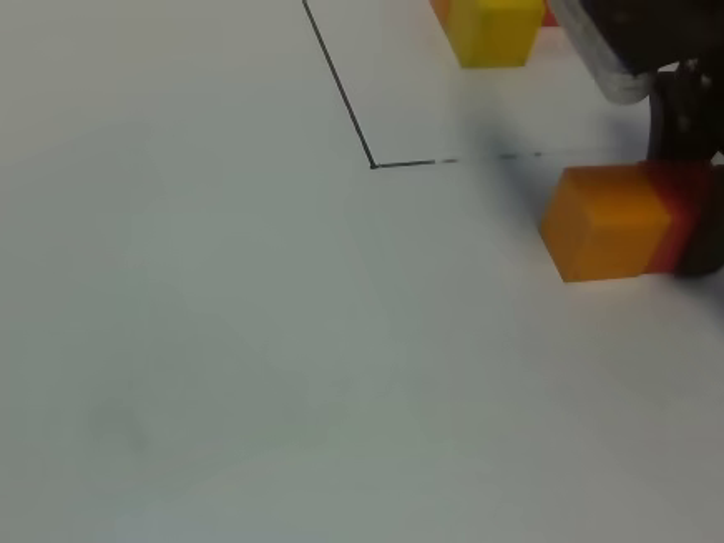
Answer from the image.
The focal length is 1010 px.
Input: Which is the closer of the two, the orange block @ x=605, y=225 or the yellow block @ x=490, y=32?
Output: The orange block
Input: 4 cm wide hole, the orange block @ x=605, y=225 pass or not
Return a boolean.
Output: False
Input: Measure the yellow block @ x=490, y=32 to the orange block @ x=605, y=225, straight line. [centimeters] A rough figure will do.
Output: Around 17 cm
